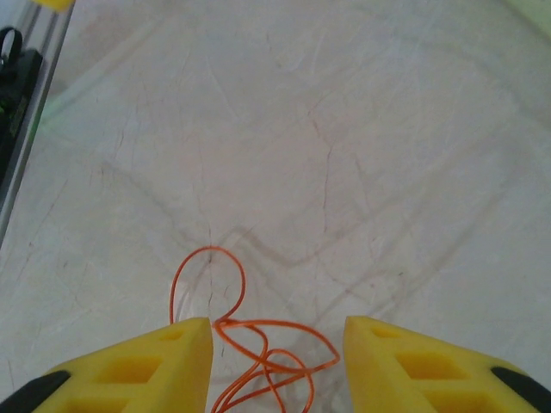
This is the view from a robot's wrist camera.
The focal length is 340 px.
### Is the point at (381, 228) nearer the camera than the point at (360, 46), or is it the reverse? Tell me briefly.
I'd say the point at (381, 228).

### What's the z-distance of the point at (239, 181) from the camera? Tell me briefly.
0.217 m or so.

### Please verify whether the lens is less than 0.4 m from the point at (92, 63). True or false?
True

